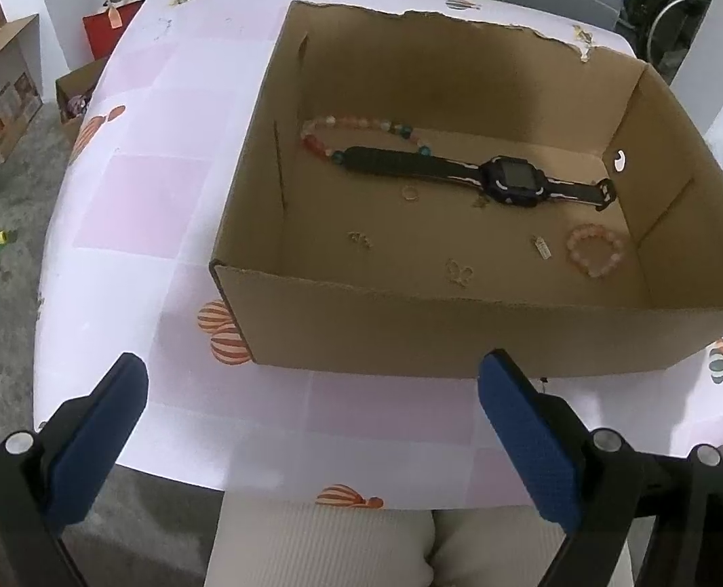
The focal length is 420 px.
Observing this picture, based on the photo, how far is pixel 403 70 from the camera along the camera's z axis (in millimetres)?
285

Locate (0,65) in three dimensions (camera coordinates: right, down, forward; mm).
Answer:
(-1028, -628, 714)

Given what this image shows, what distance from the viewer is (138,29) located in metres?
0.414

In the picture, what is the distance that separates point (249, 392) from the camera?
0.231 metres

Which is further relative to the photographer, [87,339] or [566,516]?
[87,339]

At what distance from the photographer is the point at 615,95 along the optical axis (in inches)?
11.24

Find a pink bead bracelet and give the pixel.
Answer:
(596, 250)

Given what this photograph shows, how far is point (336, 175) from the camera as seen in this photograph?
30.7cm

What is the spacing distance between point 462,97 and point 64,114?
3.688 ft

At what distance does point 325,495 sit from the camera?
0.215 meters

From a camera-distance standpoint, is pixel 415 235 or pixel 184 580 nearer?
pixel 415 235

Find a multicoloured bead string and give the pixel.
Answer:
(352, 123)

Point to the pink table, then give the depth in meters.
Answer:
(148, 191), 0.287 meters

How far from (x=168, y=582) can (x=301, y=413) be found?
59.3cm

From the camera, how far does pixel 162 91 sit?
34.4cm

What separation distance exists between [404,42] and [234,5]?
32.7cm

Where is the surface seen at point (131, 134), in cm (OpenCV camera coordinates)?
(-20.7, -14.1, 31.5)

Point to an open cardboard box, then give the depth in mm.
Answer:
(481, 333), 170 mm

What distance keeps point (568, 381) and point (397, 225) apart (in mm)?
162

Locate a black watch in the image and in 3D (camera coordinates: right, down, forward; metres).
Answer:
(481, 171), at (0.096, -0.094, 0.310)

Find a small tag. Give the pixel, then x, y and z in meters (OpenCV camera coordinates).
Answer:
(540, 247), at (0.134, -0.031, 0.291)

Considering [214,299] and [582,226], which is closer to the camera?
[214,299]

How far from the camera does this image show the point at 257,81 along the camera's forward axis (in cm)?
35.6
